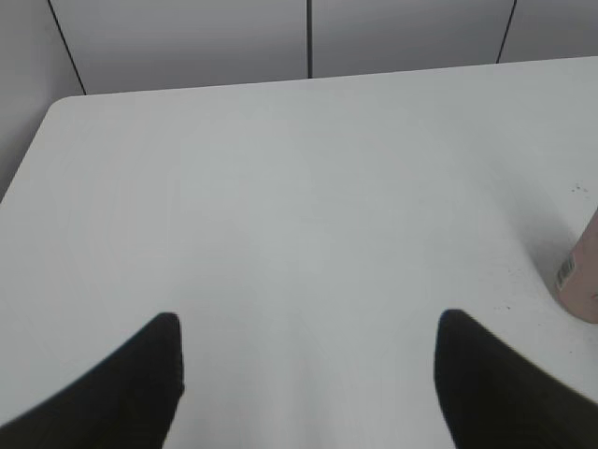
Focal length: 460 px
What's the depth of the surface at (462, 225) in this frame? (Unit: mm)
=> ~440 mm.
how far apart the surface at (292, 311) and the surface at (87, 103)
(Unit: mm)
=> ~414 mm.
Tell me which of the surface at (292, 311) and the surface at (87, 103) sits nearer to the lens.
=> The surface at (292, 311).
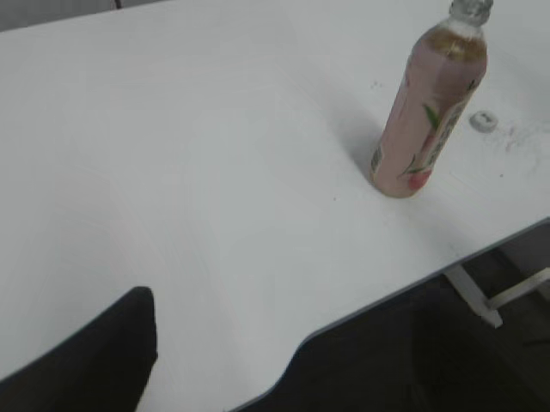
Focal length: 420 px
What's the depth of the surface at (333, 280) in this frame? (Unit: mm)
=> ~355 mm.
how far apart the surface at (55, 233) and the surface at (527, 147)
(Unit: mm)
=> ~487 mm.
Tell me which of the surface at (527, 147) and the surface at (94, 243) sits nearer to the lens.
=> The surface at (94, 243).
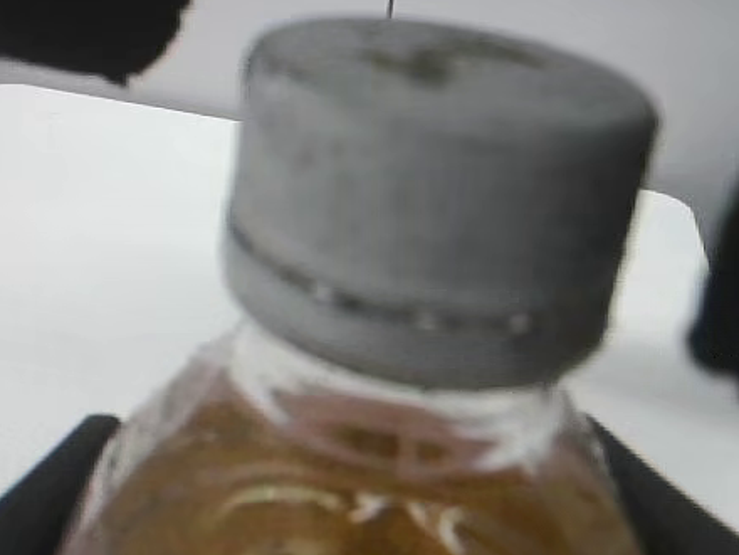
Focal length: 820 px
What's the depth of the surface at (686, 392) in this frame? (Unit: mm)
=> ~354 mm.
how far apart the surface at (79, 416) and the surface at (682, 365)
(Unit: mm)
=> ~251 mm.
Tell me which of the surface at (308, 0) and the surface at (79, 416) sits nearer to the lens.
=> The surface at (79, 416).
